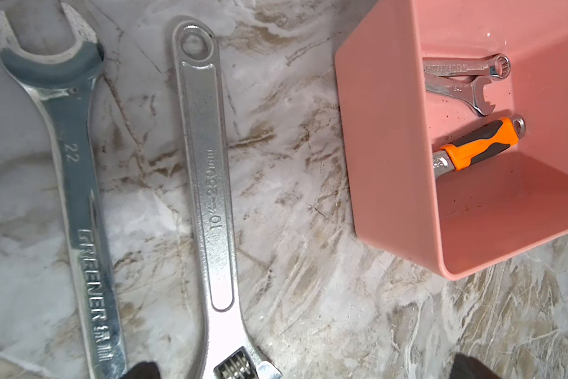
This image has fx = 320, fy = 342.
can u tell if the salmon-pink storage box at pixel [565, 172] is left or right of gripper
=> right
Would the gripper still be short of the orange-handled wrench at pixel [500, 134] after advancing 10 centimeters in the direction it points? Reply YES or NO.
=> YES
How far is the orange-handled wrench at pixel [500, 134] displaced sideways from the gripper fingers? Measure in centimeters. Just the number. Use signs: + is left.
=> -17.8
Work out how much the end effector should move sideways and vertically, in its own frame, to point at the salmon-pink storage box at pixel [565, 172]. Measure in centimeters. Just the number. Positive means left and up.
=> [-23.5, -2.4]
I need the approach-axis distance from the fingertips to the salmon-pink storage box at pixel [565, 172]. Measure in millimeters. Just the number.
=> 202
